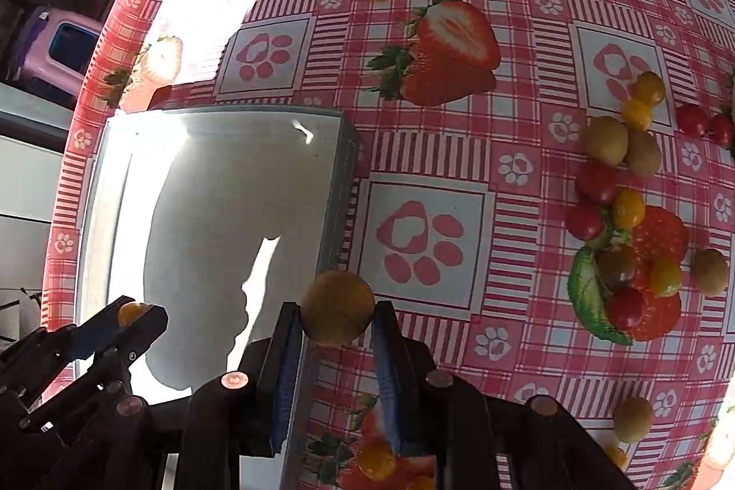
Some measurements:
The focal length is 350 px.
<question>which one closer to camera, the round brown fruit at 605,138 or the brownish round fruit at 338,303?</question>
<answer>brownish round fruit</answer>
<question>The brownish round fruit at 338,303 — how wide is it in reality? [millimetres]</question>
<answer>27</answer>
